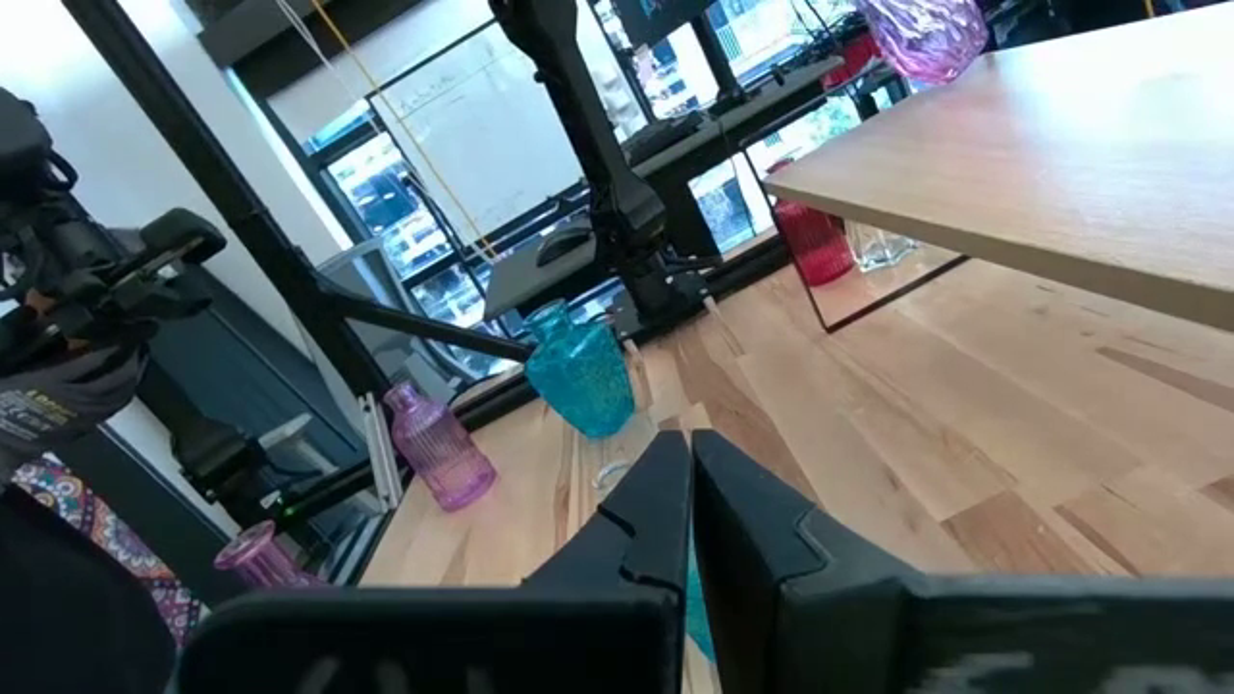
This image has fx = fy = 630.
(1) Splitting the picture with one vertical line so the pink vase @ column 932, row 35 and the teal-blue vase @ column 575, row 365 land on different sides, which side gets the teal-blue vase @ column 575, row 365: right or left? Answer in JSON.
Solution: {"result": "left"}
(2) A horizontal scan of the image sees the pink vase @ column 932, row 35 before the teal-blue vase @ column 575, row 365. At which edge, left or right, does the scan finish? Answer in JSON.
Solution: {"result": "left"}
